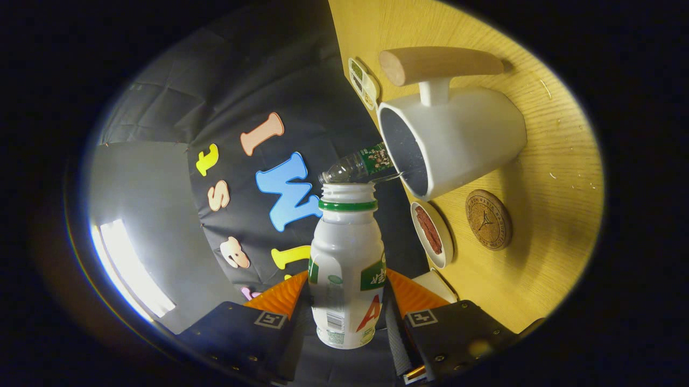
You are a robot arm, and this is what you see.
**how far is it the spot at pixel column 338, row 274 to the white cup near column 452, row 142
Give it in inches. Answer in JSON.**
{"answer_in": 4.2}

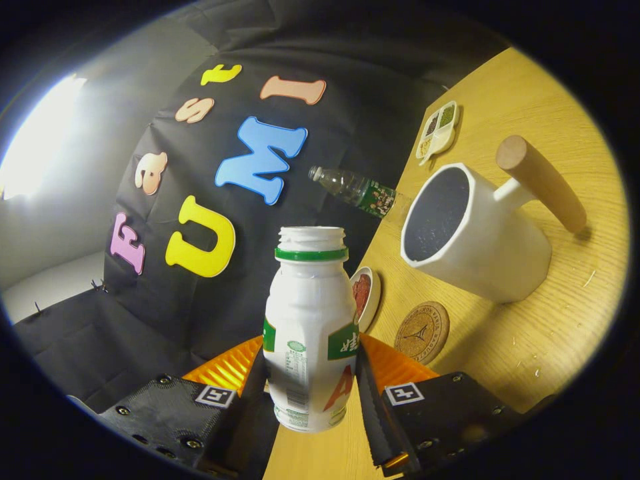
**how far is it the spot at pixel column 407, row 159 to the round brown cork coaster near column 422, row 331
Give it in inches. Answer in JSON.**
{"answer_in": 27.7}

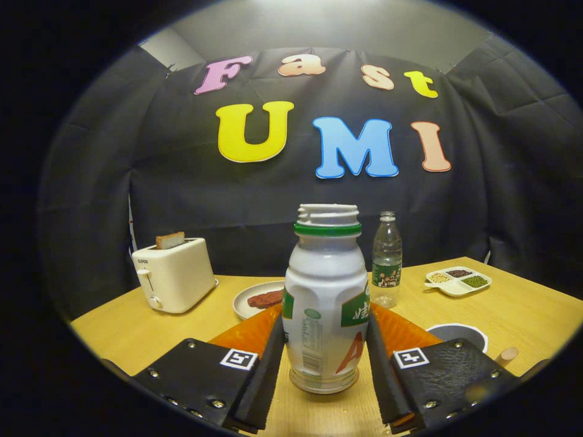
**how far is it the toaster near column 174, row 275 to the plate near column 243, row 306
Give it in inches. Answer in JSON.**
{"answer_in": 6.2}

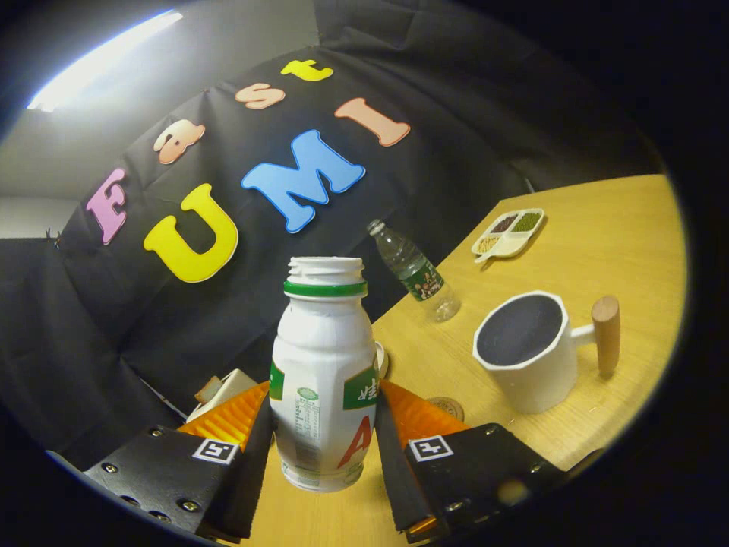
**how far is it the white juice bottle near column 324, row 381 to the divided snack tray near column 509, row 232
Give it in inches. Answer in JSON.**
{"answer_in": 20.5}

